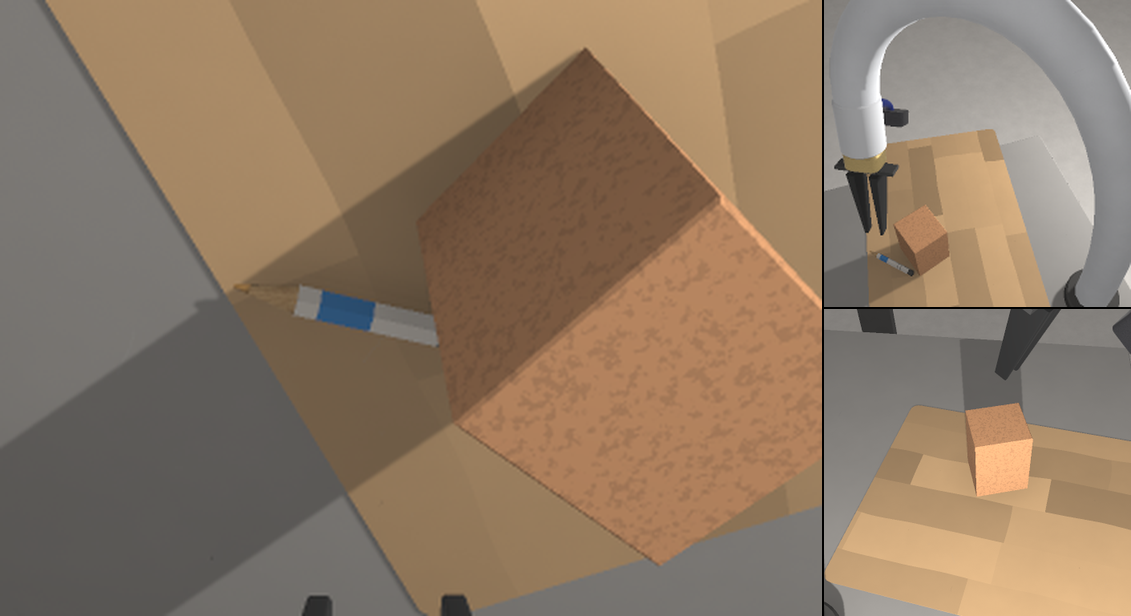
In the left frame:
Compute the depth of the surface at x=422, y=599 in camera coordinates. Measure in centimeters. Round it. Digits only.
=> 33
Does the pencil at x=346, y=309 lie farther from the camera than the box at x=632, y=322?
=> yes
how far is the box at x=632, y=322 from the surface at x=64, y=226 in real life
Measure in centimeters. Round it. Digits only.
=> 16
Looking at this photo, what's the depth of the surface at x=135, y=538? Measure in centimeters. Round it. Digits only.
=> 30
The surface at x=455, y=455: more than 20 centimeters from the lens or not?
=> yes
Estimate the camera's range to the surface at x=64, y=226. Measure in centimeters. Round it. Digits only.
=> 24
